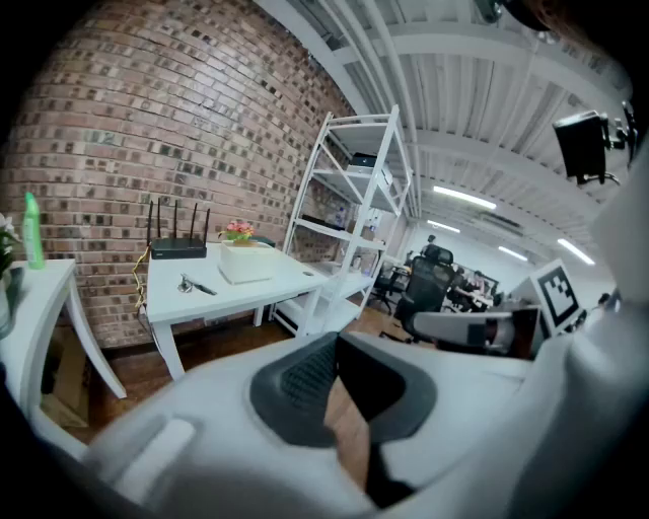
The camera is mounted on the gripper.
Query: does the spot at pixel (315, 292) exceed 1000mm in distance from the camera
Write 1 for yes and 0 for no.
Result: 0
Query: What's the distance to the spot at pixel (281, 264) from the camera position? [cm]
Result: Around 85.6cm.
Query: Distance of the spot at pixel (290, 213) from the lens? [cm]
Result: About 119.5cm.
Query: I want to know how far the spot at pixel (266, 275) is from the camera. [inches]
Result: Roughly 23.2in from the viewpoint.
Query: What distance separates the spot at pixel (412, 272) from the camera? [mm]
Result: About 1438mm from the camera.
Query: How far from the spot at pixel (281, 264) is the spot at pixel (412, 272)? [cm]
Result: It's about 126.4cm.
